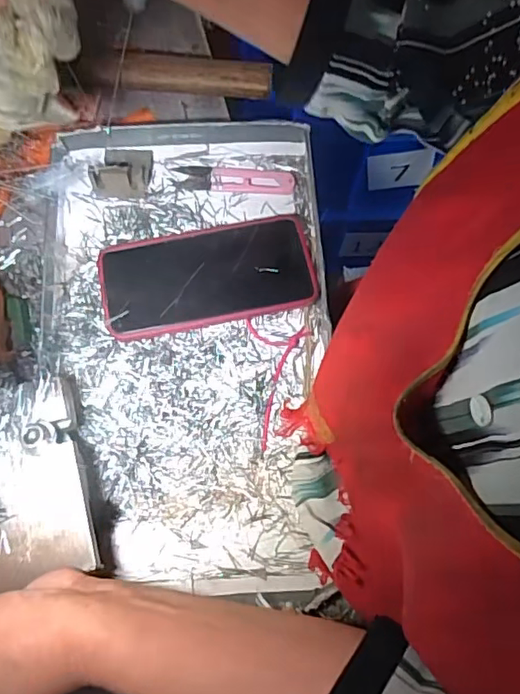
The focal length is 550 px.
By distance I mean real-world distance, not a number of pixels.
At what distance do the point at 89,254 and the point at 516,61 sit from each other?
1.052 feet

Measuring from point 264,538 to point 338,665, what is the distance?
12.9 centimetres

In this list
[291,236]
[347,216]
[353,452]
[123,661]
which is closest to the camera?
[123,661]

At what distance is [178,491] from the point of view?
386mm

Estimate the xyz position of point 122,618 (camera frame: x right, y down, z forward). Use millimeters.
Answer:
(-66, 129, 262)

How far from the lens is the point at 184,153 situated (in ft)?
1.537

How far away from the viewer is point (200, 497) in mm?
385

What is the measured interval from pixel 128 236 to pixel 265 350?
145 millimetres

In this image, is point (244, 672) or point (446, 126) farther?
point (446, 126)

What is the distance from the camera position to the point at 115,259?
0.420 m

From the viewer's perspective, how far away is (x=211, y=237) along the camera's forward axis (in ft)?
1.398

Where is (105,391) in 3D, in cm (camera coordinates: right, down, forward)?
(-11.0, 3.1, 39.1)

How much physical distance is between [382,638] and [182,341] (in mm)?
238

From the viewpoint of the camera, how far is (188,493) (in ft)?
1.267

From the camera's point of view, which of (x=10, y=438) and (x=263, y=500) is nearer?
(x=10, y=438)

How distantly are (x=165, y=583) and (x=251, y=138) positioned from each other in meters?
0.350

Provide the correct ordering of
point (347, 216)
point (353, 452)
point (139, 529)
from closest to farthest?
point (353, 452) < point (139, 529) < point (347, 216)

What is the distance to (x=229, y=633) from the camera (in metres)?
0.267

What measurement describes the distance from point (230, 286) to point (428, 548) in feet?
0.799

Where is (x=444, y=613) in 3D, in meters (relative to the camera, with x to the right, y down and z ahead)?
(0.075, 0.108, 0.222)

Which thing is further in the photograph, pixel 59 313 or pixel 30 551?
pixel 59 313

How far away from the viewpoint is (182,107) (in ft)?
1.595

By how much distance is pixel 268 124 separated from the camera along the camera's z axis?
0.450 meters
